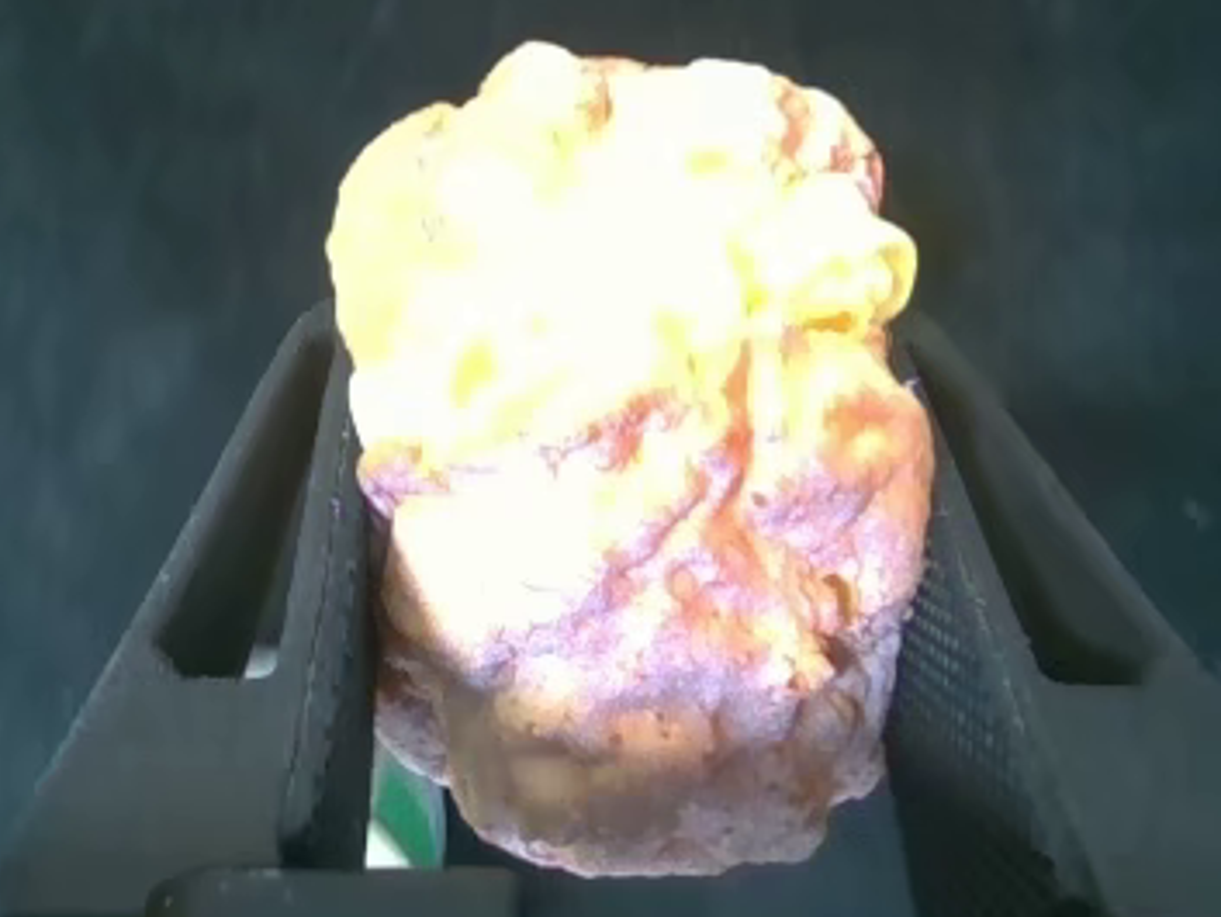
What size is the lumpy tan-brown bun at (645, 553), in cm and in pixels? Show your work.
Actual size ≈ 7.2 cm
Endpoints: (606, 60), (671, 874)
Size in the image = sqrt((671 - 606)^2 + (874 - 60)^2) = 817 px
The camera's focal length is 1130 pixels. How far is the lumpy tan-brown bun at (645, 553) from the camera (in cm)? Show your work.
Depth = focal length * actual size / size in the image = 1130 * 7.2 / 817 = 10.0 cm
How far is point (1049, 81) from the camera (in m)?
0.162
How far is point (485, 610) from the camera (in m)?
0.090
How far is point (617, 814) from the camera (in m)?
0.093
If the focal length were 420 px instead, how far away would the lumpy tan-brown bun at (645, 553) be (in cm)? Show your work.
Depth = focal length * actual size / size in the image = 420 * 7.2 / 817 = 3.7 cm
